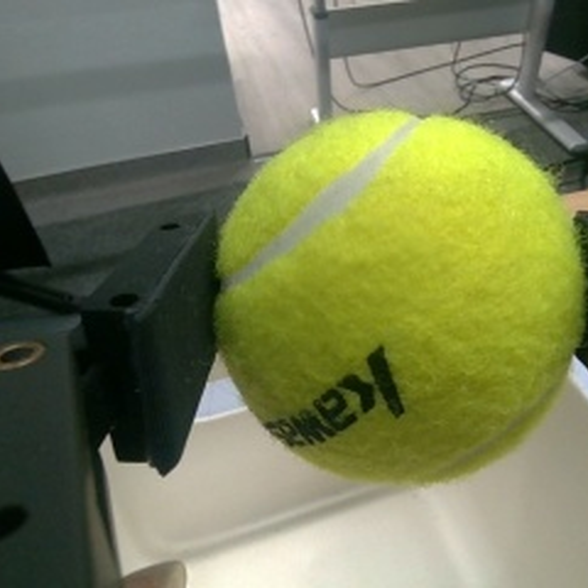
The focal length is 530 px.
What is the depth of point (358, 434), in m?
0.091
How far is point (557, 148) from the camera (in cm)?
178.0
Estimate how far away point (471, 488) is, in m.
0.272
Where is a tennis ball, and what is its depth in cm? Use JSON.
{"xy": [400, 270], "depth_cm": 8.1}
